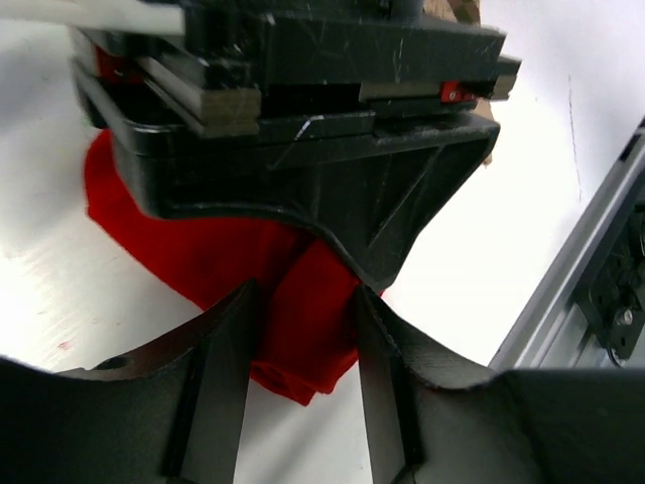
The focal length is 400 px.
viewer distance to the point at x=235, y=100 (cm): 5.9
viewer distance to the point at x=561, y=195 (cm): 28.3
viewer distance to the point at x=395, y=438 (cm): 6.4
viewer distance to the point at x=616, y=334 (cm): 28.1
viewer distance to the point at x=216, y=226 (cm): 15.0
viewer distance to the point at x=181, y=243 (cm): 14.6
